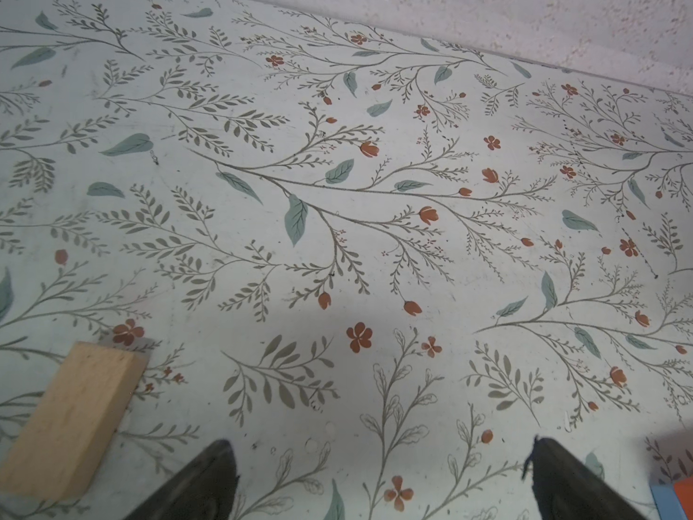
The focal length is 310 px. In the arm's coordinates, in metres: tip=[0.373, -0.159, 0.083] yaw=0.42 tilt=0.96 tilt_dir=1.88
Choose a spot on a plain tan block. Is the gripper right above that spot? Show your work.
Plain tan block: pixel (51, 464)
Going straight down, the gripper lands at: (359, 458)
Offset right in the picture ≈ -0.132 m
Offset up in the picture ≈ -0.001 m
Picture right, in the arm's axes = (cos(yaw), sin(yaw)) = (cos(0.42), sin(0.42)) = (0.913, 0.408)
Picture up, in the arm's axes = (-sin(yaw), cos(yaw)) = (-0.408, 0.913)
Move = offset right × picture right + offset up × picture up = -0.132 × (0.913, 0.408) + (-0.001) × (-0.408, 0.913) = (-0.120, -0.055) m
Target = tip + move = (0.373, -0.159) + (-0.120, -0.055) = (0.253, -0.214) m
Distance to move = √((-0.120)² + (-0.055)²) = 0.132 m
Lined up (within 0.02 m)? 0.132 ≥ 0.02, so no
